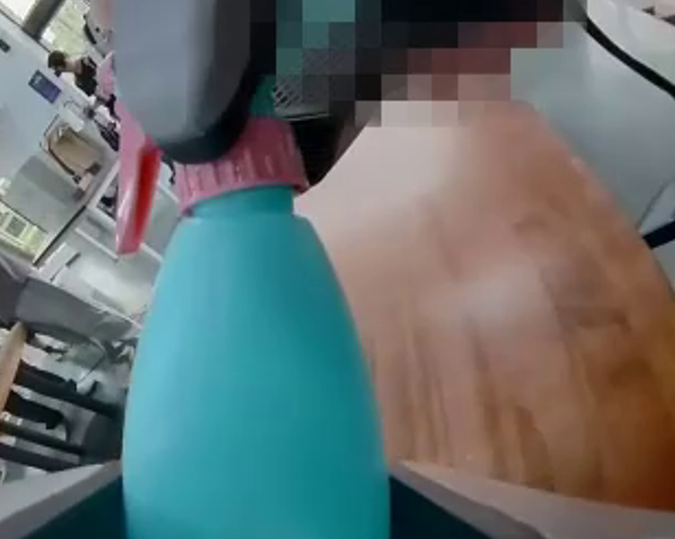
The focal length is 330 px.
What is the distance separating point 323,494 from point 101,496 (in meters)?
0.062

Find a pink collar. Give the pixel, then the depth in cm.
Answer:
(239,167), 7.9 cm

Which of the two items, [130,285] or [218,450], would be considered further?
[130,285]

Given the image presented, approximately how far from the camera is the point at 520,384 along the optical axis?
0.214 meters

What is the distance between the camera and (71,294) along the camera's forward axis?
1.237 meters

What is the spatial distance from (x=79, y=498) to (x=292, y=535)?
0.056 meters

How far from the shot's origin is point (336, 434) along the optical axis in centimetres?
7.6

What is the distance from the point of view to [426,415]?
9.02 inches

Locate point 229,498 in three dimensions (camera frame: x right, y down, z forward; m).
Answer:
(-0.023, 0.053, 0.063)

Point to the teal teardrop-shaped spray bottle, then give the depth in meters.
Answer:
(257,413), 0.068 meters

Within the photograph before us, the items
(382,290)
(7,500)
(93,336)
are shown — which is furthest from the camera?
(93,336)

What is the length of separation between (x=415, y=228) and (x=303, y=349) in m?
0.283

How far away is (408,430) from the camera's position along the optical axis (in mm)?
227

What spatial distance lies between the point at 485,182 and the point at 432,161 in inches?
2.99

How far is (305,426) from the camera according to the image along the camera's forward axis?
72 mm

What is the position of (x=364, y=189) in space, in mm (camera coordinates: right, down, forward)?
(35, -98, 413)

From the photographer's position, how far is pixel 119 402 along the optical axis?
156.1 cm

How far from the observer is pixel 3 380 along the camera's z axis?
0.893m

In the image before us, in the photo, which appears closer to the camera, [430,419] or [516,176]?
[430,419]
